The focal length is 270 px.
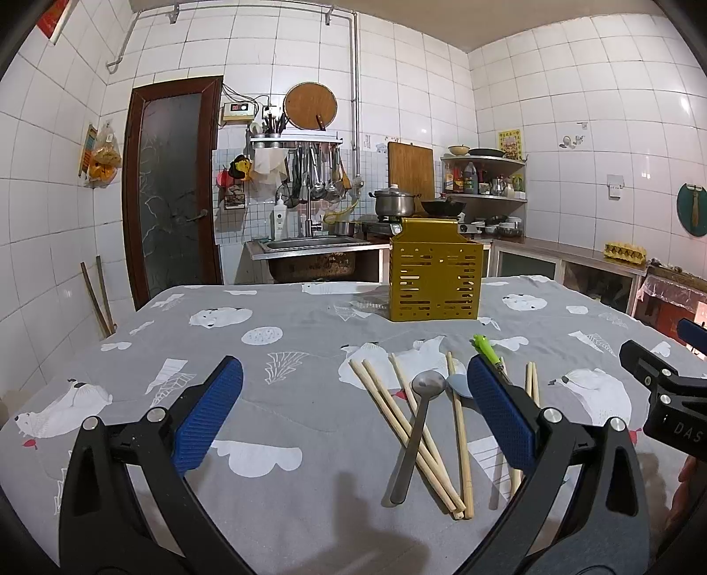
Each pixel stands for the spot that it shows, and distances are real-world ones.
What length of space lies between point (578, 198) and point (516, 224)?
1.933 feet

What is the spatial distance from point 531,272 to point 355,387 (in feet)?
5.36

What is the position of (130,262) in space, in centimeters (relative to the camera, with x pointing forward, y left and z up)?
(131.0, 142.2, 12.5)

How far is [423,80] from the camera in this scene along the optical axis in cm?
183.8

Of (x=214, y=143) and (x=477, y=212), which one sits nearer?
(x=214, y=143)

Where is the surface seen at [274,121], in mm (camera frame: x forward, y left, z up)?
(1435, 489, 992)

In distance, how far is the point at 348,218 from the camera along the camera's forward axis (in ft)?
5.94

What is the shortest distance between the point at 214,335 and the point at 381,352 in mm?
251

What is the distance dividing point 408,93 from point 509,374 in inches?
89.38

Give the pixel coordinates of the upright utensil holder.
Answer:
[435,283]

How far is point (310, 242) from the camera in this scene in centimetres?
148.8

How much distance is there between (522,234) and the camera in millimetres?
1970

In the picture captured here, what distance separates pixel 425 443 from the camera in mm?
190

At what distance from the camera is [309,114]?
60.89 inches

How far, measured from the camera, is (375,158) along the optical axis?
1.83 metres

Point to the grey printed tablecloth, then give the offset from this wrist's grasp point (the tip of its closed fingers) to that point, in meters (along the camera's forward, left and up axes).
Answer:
(287, 336), offset (0.257, 0.095, -0.046)

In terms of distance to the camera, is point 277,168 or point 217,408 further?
point 277,168

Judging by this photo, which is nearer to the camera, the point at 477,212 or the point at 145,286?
the point at 145,286

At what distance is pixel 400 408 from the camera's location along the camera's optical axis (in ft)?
0.78

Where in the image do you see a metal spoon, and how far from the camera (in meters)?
(416, 427), 0.199 meters
